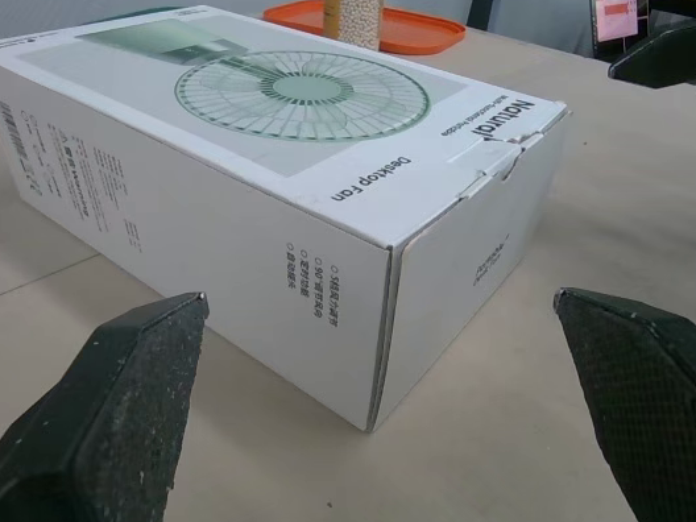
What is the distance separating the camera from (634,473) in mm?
75

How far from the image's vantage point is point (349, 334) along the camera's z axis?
164 millimetres

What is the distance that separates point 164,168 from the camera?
0.612 ft

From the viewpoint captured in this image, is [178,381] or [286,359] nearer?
[178,381]

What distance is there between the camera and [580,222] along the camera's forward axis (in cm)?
31.5

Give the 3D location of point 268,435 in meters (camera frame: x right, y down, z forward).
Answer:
(-0.028, 0.061, 0.179)

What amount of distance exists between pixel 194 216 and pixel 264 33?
154 millimetres

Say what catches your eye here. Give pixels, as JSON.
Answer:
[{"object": "lit screen", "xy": [618, 12]}]

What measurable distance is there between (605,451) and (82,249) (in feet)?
0.812

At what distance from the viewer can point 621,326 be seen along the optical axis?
0.257 feet

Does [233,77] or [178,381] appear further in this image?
[233,77]

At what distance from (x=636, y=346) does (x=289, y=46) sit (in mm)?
251

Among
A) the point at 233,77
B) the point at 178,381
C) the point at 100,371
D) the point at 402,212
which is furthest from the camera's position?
the point at 233,77

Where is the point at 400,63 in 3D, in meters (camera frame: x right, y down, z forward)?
(0.027, -0.101, 0.269)

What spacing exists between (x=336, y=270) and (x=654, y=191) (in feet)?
0.989

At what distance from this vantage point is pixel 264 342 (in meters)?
0.197

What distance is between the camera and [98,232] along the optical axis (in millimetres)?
246

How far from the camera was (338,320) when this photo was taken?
0.165 m
